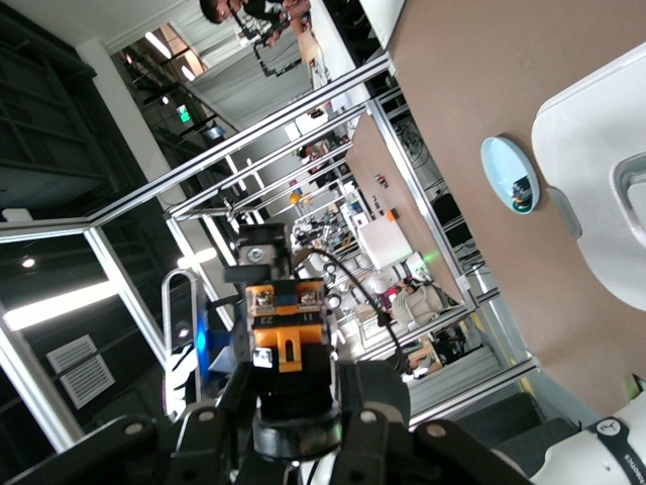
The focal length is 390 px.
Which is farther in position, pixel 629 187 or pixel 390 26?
pixel 390 26

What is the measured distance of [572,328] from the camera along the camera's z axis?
944mm

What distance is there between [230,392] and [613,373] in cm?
101.7

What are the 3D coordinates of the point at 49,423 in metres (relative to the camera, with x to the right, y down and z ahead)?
(-0.615, 0.400, 0.863)

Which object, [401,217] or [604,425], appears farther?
[401,217]

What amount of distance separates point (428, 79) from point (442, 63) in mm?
126

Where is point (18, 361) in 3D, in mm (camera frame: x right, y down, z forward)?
(-676, 257, 852)

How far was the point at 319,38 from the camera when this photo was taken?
231.3cm

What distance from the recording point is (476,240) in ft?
4.337

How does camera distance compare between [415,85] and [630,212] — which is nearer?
[630,212]

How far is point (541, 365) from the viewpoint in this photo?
131.5 cm

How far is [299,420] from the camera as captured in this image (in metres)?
0.141

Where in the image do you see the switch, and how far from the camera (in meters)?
[287, 340], 0.142 meters

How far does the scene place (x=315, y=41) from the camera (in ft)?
8.260

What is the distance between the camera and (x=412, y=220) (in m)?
2.320

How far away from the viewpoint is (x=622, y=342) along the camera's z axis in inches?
29.92

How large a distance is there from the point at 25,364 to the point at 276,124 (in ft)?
3.154

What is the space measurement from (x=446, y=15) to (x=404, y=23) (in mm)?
251
